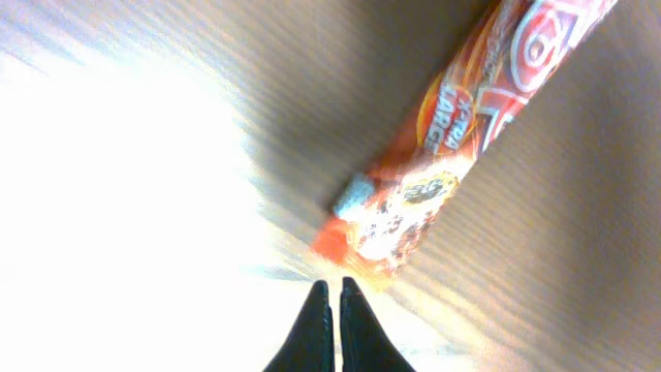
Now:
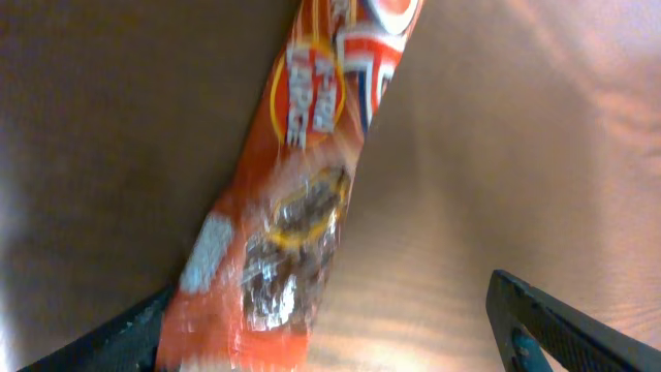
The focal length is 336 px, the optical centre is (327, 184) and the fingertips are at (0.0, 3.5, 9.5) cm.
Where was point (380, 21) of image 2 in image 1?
[515, 82]
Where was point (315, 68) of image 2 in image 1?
[458, 104]
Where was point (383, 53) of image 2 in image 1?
[510, 105]
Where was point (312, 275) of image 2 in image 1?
[410, 235]
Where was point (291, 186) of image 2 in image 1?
[419, 176]
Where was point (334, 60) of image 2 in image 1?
[472, 102]
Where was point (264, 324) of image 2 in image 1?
[369, 254]
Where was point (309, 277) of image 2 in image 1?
[408, 235]
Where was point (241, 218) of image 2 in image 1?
[380, 184]
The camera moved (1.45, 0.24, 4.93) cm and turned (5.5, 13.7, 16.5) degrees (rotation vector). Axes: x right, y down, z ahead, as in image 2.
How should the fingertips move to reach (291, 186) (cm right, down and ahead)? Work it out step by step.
Match in image 1: (419, 176)
Lens distortion: small
Without the rotation = (419, 176) rotated by (-5.5, -13.7, -16.5) degrees = (336, 194)
Disparity in x = 336 - 291 = 45 px
Pixels from centre = 336 - 327 = 9 px
Depth = (focal length * move right - pixels from centre * move ahead) / disparity = (336 * 1.45 - 9 * 4.93) / 45 = (487.2 - 44.37) / 45 = 442.83 / 45 = 9.8 cm
Right of the camera = (x - centre x) * depth / focal length = (291 - 327) * 9.8 / 336 = -1.1 cm
Down from the camera = (y - centre y) * depth / focal length = (186 - 184) * 9.8 / 336 = 0.1 cm
From the fingertips = (right, down, depth) - fingertips = (-1.1, 0.1, 9.8) - (0.0, 3.5, 9.5) = (-1.1, -3.4, 0.3) cm
Between the fingers? no
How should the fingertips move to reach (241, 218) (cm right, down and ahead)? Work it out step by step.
Match in image 1: (380, 184)
Lens distortion: small
Without the rotation = (380, 184) rotated by (-5.5, -13.7, -16.5) degrees = (303, 212)
Disparity in x = 303 - 241 = 62 px
Pixels from centre = 303 - 327 = -24 px
Depth = (focal length * move right - pixels from centre * move ahead) / disparity = (336 * 1.45 - (-24) * 4.93) / 62 = (487.2 - (-118.32)) / 62 = 605.52 / 62 = 9.8 cm
Right of the camera = (x - centre x) * depth / focal length = (241 - 327) * 9.8 / 336 = -2.5 cm
Down from the camera = (y - centre y) * depth / focal length = (218 - 184) * 9.8 / 336 = 1.0 cm
From the fingertips = (right, down, depth) - fingertips = (-2.5, 1.0, 9.8) - (0.0, 3.5, 9.5) = (-2.5, -2.5, 0.3) cm
Between the fingers? no
